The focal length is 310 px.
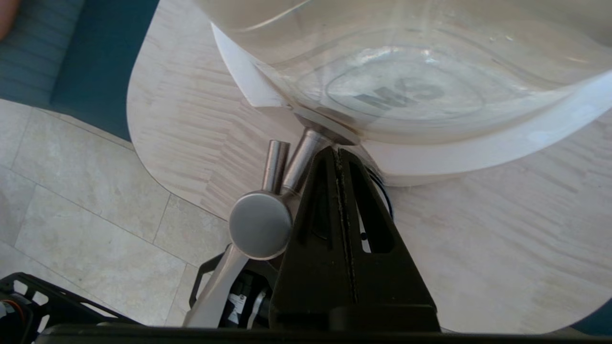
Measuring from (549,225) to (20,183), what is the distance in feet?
6.81

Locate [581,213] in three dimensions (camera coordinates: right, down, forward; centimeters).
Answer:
(26.3, 3.8, 29.2)

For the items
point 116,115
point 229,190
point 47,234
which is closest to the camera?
point 229,190

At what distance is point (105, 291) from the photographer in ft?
4.40

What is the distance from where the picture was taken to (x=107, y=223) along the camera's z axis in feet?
4.44

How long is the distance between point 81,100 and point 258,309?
32.72 inches

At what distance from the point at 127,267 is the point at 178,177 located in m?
1.14

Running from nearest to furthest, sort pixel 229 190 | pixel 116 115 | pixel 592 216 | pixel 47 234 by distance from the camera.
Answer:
pixel 592 216 < pixel 229 190 < pixel 116 115 < pixel 47 234

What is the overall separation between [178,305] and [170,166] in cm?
101.7

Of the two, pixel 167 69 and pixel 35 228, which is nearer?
pixel 167 69

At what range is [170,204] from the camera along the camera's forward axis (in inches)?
49.51

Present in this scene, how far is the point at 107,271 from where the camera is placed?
134.3 cm

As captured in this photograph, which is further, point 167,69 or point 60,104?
point 60,104

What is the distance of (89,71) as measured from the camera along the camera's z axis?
924mm

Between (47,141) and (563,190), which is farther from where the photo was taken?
(47,141)

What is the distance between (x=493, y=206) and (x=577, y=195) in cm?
7.4

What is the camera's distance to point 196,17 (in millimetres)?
434

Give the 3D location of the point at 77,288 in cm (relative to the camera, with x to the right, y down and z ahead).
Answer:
(-104.5, 52.1, 138.6)

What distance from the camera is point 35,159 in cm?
150.5

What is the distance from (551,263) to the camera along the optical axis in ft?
0.97

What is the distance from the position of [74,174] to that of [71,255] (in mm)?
375

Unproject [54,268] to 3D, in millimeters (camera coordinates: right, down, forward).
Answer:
(-1191, 445, 1435)

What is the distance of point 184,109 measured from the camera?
1.407 feet
